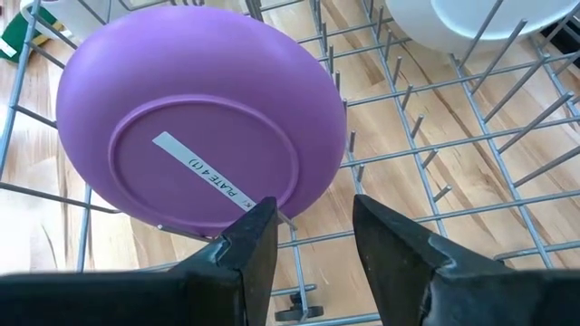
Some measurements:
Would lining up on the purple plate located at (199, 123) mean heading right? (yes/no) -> No
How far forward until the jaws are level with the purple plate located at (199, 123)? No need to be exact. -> 0.06m
